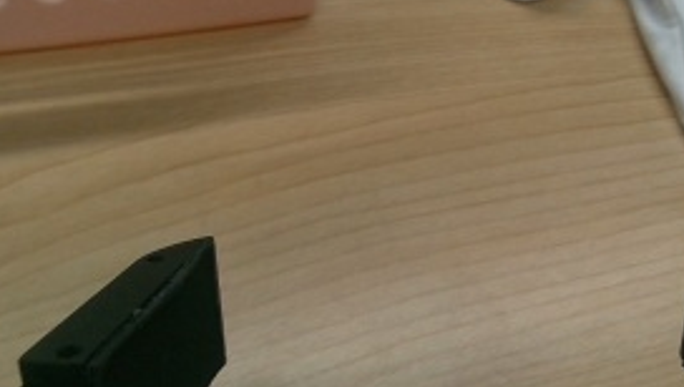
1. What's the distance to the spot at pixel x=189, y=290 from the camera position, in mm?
~83 millimeters
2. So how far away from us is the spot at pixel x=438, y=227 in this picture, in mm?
~146 millimeters
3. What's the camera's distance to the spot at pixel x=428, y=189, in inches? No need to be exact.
~6 inches
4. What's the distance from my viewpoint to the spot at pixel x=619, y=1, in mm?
~201 millimeters
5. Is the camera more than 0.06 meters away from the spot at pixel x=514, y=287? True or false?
true
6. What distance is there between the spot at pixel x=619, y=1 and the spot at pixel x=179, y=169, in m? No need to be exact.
~0.17 meters
